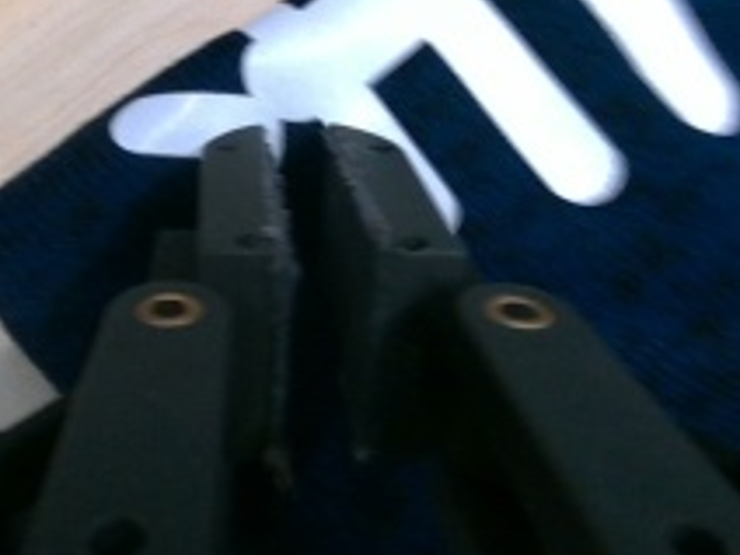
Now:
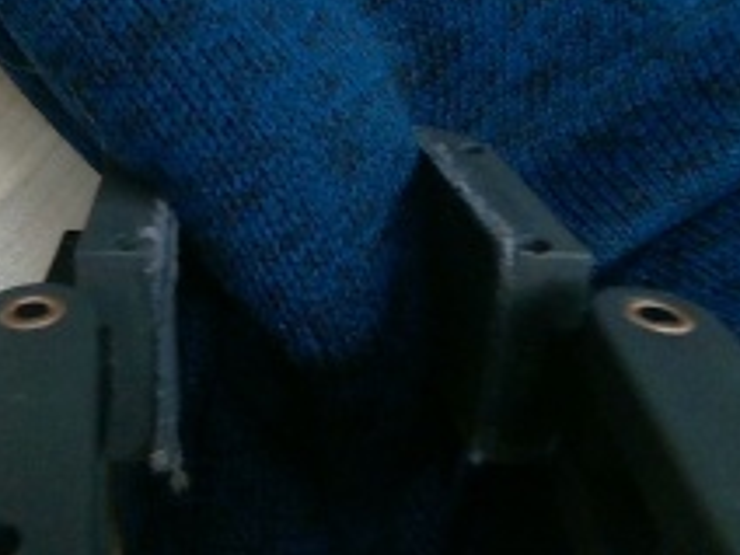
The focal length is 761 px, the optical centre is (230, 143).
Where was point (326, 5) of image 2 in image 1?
hidden
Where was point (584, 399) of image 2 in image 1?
on the gripper
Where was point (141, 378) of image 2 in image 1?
on the gripper
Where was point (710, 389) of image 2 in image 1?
on the gripper
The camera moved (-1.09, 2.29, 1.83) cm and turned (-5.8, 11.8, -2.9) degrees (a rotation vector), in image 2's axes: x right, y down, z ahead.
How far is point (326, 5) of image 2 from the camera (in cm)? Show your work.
Same point in image 1: hidden, so can't triangulate
Depth ≈ 9.4 cm
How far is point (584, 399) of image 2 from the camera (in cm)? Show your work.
Same point in image 1: it moves with the camera, so can't triangulate
Depth ≈ 6.9 cm
